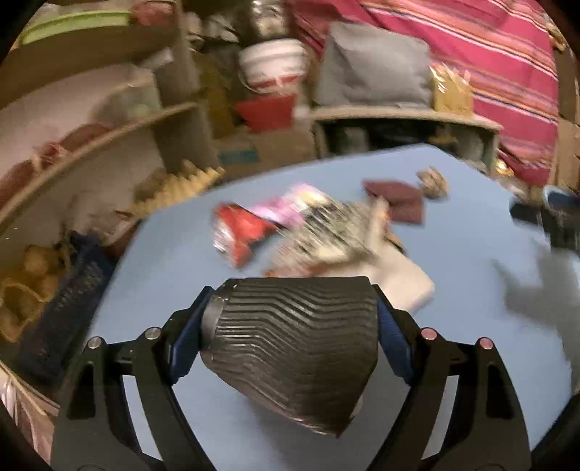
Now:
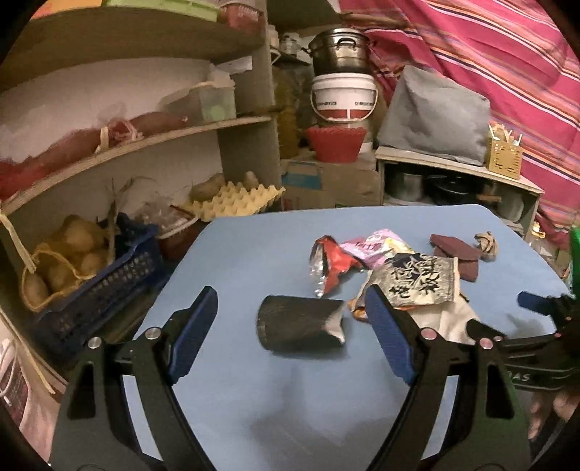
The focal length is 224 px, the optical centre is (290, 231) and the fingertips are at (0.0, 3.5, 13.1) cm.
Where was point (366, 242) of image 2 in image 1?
[281, 202]
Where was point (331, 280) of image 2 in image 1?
[241, 249]
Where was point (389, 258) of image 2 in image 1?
[306, 214]
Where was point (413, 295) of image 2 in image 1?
[323, 252]
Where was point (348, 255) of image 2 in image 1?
[260, 219]
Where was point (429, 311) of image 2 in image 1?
[346, 267]
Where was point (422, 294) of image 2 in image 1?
[332, 249]
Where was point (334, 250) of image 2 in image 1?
[240, 216]
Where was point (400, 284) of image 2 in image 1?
[307, 240]
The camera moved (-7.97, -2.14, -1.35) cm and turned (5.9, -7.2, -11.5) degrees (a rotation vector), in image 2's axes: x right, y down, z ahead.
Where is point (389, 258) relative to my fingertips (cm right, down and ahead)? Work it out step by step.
In image 1: (306, 214)
Lens distortion: too large to triangulate
Depth by eye ≈ 26.7 cm
Right of the camera ≈ 12.9 cm
Down from the camera ≈ 3.5 cm
From the fingertips = (right, down, depth) - fingertips = (12.9, 3.5, 26.7) - (0.0, 3.5, 13.1) = (12.9, 0.0, 13.6) cm
Between the fingers? no
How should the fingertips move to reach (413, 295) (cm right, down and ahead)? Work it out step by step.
In image 1: (323, 252)
Lens distortion: too large to triangulate
Depth by eye ≈ 19.4 cm
Right of the camera ≈ 12.4 cm
Down from the camera ≈ 6.5 cm
From the fingertips = (right, down, depth) - fingertips = (12.4, 6.5, 19.4) - (0.0, 3.5, 13.1) = (12.4, 3.0, 6.3) cm
Between the fingers? no
